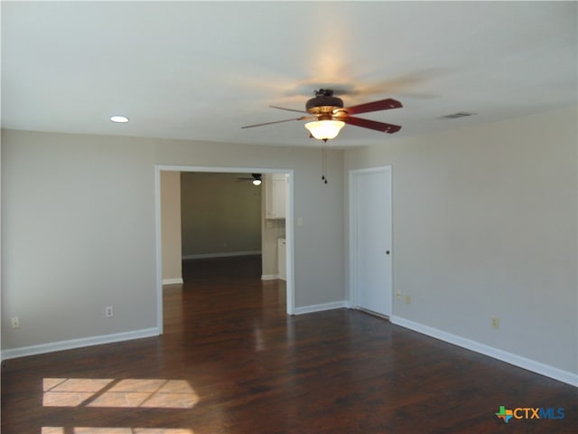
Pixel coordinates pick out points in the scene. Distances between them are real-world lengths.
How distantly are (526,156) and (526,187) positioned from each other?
0.29 metres

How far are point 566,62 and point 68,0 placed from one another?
257 centimetres

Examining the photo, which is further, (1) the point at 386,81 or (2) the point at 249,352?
(2) the point at 249,352

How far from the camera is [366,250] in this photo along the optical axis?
5.94 metres

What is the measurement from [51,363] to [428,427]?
356 centimetres

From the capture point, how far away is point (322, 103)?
2.61 meters

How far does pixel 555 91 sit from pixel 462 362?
2.57 meters

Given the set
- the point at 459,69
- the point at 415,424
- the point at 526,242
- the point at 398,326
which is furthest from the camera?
the point at 398,326

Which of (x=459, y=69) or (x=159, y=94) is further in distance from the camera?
(x=159, y=94)

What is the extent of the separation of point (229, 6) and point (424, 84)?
1559 millimetres

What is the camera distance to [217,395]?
3.36m

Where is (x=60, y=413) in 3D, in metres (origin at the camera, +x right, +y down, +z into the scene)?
(-1.74, 1.49, 3.08)

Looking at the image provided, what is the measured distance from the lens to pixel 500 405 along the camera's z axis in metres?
3.14

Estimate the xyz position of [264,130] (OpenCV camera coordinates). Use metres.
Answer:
(-0.27, -0.92, 4.35)

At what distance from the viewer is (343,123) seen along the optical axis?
2.71m

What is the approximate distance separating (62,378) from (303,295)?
3171 millimetres

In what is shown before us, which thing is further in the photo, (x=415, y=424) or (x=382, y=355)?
(x=382, y=355)

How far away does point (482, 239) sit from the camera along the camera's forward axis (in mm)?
4211

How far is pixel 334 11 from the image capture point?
1.69 m

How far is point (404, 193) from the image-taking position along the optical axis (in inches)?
204

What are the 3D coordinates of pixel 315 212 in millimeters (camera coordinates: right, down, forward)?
(393, -73, 5984)

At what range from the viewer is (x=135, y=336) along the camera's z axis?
483cm

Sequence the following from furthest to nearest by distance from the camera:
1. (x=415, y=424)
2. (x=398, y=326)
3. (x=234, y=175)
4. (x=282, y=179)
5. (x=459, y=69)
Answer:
(x=234, y=175)
(x=282, y=179)
(x=398, y=326)
(x=415, y=424)
(x=459, y=69)
